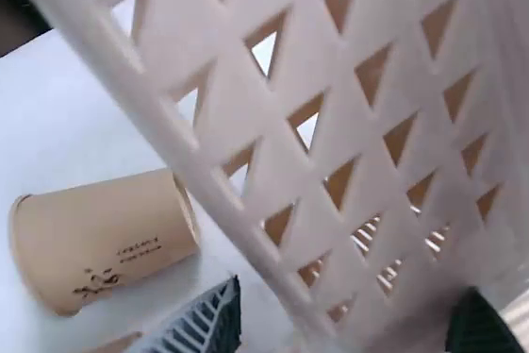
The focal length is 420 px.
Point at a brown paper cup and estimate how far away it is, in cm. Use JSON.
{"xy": [103, 240], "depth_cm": 23.6}
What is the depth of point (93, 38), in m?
0.07
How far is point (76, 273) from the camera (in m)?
0.24
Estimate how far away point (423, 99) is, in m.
0.09
